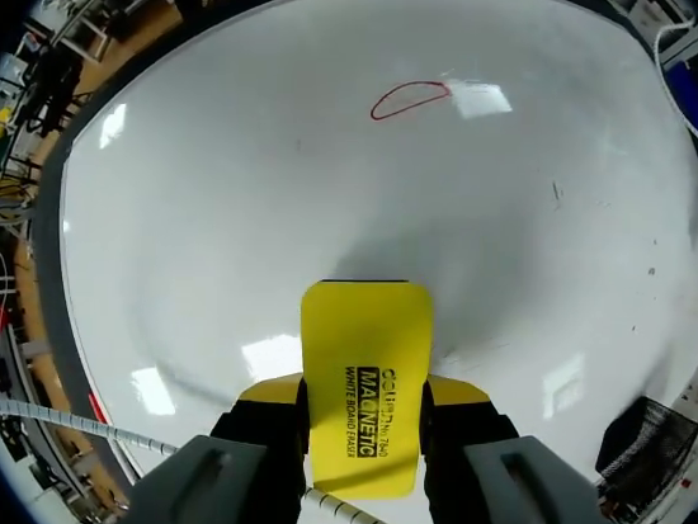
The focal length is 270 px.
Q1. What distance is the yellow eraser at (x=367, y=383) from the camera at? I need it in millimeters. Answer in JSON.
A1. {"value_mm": 87}

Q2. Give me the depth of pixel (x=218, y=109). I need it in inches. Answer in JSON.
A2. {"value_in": 5.8}

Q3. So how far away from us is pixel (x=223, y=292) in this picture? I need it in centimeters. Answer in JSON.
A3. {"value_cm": 14.6}

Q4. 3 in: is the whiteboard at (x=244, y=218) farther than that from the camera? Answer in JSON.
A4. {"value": true}

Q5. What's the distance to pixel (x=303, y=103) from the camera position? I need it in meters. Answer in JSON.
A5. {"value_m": 0.142}

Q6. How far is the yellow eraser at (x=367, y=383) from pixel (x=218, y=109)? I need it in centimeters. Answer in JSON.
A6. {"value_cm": 18.7}

